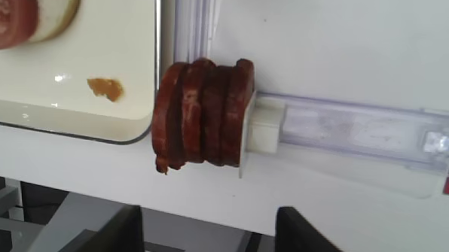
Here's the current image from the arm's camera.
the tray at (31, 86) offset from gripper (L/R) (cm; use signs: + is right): -13.2
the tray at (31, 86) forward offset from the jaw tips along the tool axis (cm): 17.2
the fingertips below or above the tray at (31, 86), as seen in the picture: below
